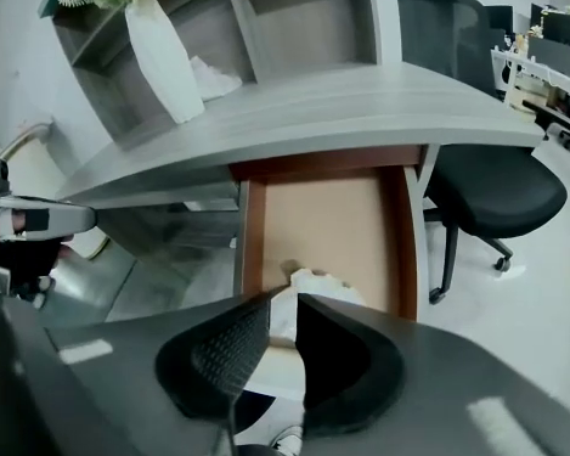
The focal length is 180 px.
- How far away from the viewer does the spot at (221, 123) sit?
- About 176 millimeters.
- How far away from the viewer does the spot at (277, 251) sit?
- About 246 millimeters.
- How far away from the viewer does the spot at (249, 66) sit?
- About 375 millimeters.
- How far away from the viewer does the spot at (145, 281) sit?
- About 720 millimeters.
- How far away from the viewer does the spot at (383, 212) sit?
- About 215 millimeters.
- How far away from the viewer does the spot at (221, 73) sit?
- About 321 millimeters.
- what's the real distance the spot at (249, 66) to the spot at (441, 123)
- I get 503 millimeters.
